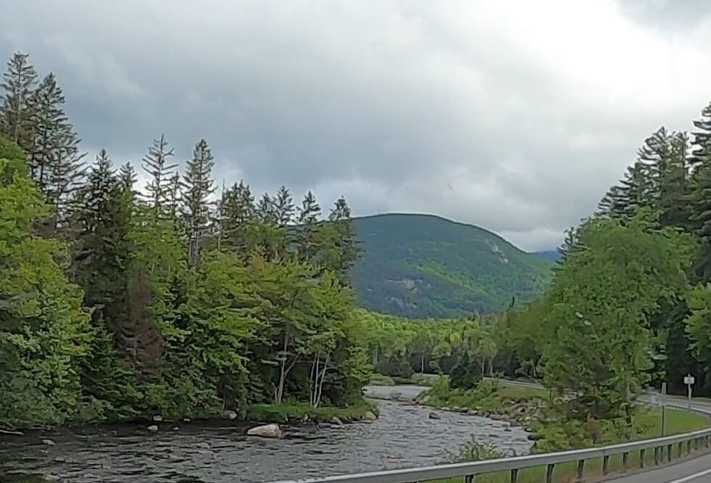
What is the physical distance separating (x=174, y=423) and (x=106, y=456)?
18.3 meters

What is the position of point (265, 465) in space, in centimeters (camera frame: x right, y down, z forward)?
(-338, 844, 3384)

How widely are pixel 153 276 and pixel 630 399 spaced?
3276cm

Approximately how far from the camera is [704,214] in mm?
72375

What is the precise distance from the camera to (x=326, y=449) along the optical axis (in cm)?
4166

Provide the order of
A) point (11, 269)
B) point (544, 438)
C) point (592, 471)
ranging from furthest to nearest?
1. point (11, 269)
2. point (544, 438)
3. point (592, 471)

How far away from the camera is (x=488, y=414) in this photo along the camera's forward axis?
7194cm

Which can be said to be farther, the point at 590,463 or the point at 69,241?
the point at 69,241

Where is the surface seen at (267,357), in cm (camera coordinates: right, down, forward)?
(-623, 826, 6388)

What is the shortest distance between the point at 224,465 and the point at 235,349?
1071 inches

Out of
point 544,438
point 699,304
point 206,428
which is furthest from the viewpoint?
point 699,304

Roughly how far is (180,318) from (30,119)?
55.4ft

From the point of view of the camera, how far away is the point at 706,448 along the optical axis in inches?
1161

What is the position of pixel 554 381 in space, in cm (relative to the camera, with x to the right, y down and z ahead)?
(796, 559, 3603)

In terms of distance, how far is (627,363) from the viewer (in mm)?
34594

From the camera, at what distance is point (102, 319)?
54594mm

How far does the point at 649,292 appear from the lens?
35062 millimetres

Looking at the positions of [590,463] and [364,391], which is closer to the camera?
[590,463]

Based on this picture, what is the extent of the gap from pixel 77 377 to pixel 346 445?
1743 cm

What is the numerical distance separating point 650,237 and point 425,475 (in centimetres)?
2676

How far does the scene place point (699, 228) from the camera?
74688 mm

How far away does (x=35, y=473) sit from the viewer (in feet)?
96.4

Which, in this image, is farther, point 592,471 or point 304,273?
point 304,273
